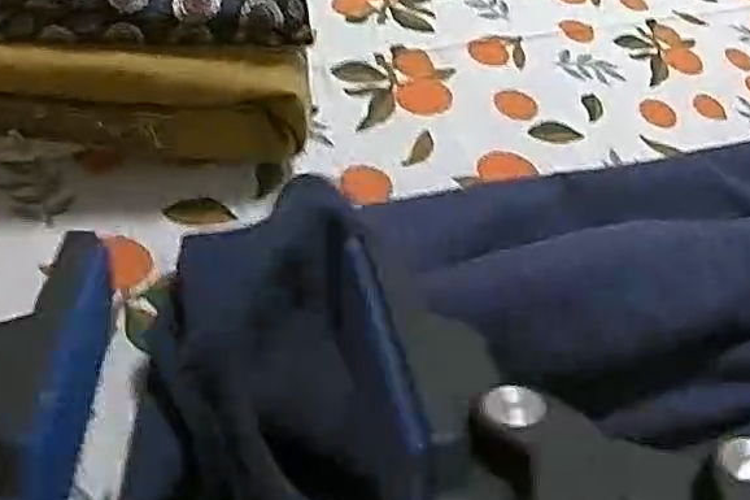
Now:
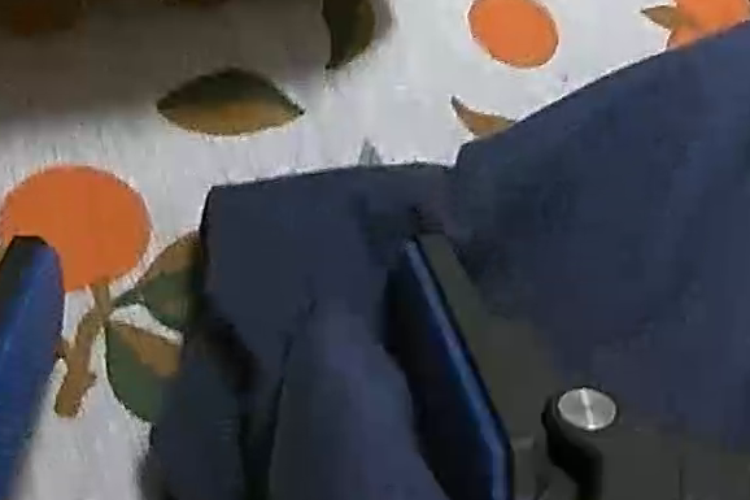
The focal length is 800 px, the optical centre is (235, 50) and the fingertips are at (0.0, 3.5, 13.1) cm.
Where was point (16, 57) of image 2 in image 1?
[88, 182]
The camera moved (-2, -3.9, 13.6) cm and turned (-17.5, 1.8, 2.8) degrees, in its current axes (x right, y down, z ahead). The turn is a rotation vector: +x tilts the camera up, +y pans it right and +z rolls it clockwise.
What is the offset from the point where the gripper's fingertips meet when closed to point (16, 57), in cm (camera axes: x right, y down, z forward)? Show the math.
Same point in image 1: (88, 182)
Lens distortion: small
With the camera's turn undone = (88, 182) rotated by (17.5, -1.8, -2.8) degrees = (63, -56)
Shift in y = -56 − 57 = -113 px
Pixels from centre = -56 − 50 = -106 px
Depth = (focal length × move down − pixels from centre × move ahead) / shift = (800 × (-3.9) − (-106) × 13.6) / (-113) = (-3120 − (-1441.6)) / (-113) = -1678.4 / (-113) = 14.9 cm
Right of the camera = (x − centre x) × depth / focal length = (16 − 235) × 14.9 / 800 = -4.1 cm
Down from the camera = (y − centre y) × depth / focal length = (57 − 50) × 14.9 / 800 = 0.1 cm
From the fingertips = (right, down, depth) − fingertips = (-4.1, 0.1, 14.9) − (0.0, 3.5, 13.1) = (-4.1, -3.4, 1.8) cm
Between the fingers? no
